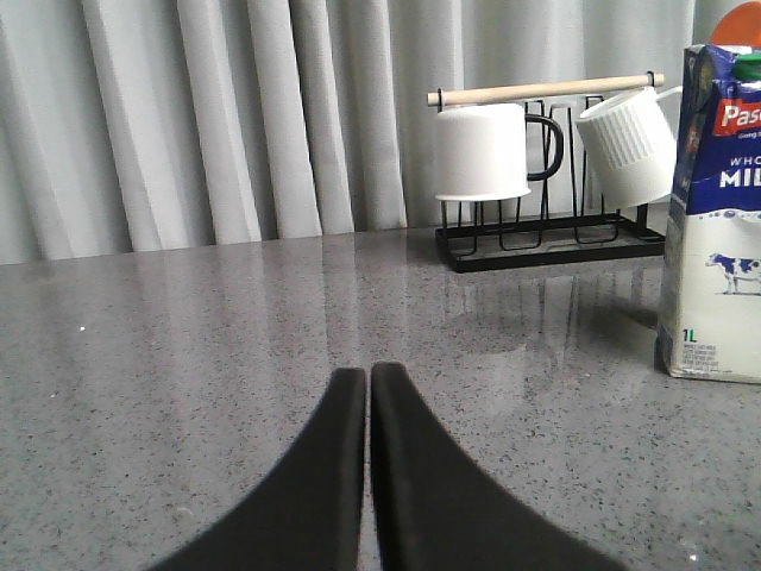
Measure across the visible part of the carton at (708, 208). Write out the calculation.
Physical span ≈ 20.4 cm
Endpoints: (708, 44), (708, 378)
Span in pixels = 378 − 44 = 334 px
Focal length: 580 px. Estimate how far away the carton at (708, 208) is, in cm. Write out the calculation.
Distance from the camera = focal length × physical span / span in pixels = 580 × 20.4 / 334 = 35.4 cm
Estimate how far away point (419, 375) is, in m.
0.409
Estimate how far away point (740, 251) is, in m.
0.350
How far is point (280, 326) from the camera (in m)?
0.507
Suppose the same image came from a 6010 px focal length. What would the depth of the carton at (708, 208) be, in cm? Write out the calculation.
Distance from the camera = focal length × physical span / span in pixels = 6010 × 20.4 / 334 = 367.1 cm
